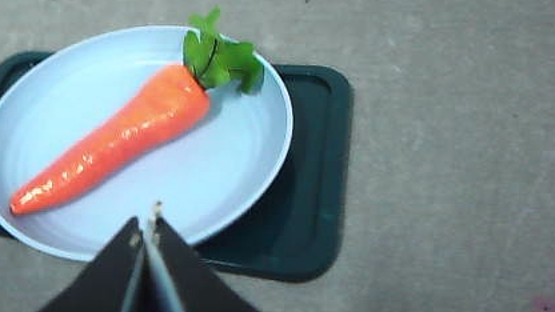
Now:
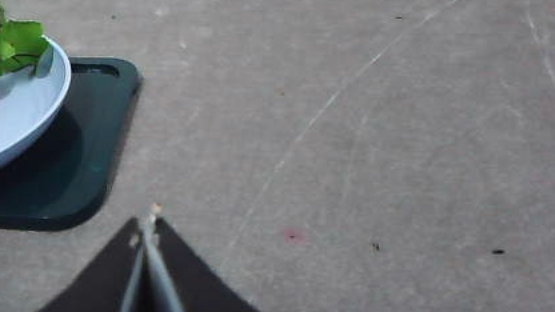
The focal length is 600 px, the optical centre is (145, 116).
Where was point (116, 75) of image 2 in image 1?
[327, 90]
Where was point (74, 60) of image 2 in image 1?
[280, 70]
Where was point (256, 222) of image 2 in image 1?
[504, 287]
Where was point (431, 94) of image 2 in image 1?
out of view
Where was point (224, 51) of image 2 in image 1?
[441, 52]
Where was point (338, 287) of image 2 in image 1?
out of view
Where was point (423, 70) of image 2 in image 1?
out of view
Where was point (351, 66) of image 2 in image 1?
out of view
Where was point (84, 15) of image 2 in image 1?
out of view
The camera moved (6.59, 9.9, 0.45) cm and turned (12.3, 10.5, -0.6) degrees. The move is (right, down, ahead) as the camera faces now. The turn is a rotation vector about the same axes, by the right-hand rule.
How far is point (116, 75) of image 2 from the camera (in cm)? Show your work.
In image 1: (327, 90)
Lens distortion: small
Without the rotation = (327, 90) rotated by (-12.3, -10.5, 0.6) degrees = (213, 220)
Disparity in y = 220 − 75 = 145 px
Pixels from centre = 220 − 116 = 104 px
Depth = (focal length × move down − pixels from centre × move ahead) / disparity = (600 × 9.9 − 104 × 0.45) / 145 = (5940 − 46.8) / 145 = 5893.2 / 145 = 40.6 cm
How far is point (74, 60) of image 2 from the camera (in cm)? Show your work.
In image 1: (280, 70)
Lens distortion: small
Without the rotation = (280, 70) rotated by (-12.3, -10.5, 0.6) degrees = (168, 200)
Disparity in y = 200 − 60 = 140 px
Pixels from centre = 200 − 116 = 84 px
Depth = (focal length × move down − pixels from centre × move ahead) / disparity = (600 × 9.9 − 84 × 0.45) / 140 = (5940 − 37.8) / 140 = 5902.2 / 140 = 42.2 cm
